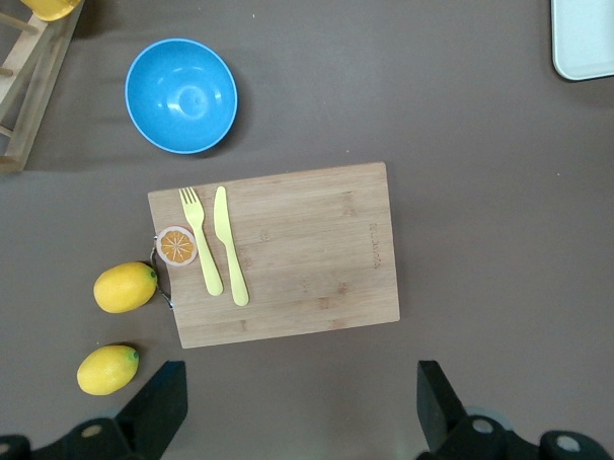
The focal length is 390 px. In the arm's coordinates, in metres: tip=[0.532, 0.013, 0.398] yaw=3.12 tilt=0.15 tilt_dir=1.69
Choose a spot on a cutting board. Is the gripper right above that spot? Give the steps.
Cutting board: at (311, 231)
Going straight down, the gripper lands at: (313, 200)
Offset right in the picture ≈ -0.004 m
Offset up in the picture ≈ -0.044 m
Picture right, in the arm's axes = (cos(yaw), sin(yaw)) = (cos(3.12), sin(3.12)) = (-1.000, 0.022)
Picture up, in the arm's axes = (-sin(yaw), cos(yaw)) = (-0.022, -1.000)
Move = offset right × picture right + offset up × picture up = -0.004 × (-1.000, 0.022) + (-0.044) × (-0.022, -1.000) = (0.005, 0.044) m
New position = tip + move = (0.532, 0.013) + (0.005, 0.044) = (0.537, 0.057) m
Length of the move = √(0.005² + 0.044²) = 0.044 m
Lined up (within 0.02 m)? 0.044 ≥ 0.02, so no
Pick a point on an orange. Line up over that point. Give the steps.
Orange: at (176, 247)
Going straight down, the gripper lands at: (313, 200)
Offset right in the picture ≈ -0.194 m
Offset up in the picture ≈ -0.061 m
Picture right, in the arm's axes = (cos(yaw), sin(yaw)) = (cos(3.12), sin(3.12)) = (-1.000, 0.022)
Picture up, in the arm's axes = (-sin(yaw), cos(yaw)) = (-0.022, -1.000)
Move = offset right × picture right + offset up × picture up = -0.194 × (-1.000, 0.022) + (-0.061) × (-0.022, -1.000) = (0.195, 0.057) m
New position = tip + move = (0.532, 0.013) + (0.195, 0.057) = (0.727, 0.070) m
Length of the move = √(0.195² + 0.057²) = 0.203 m
Lined up before the move (within 0.02 m)? 0.203 ≥ 0.02, so no
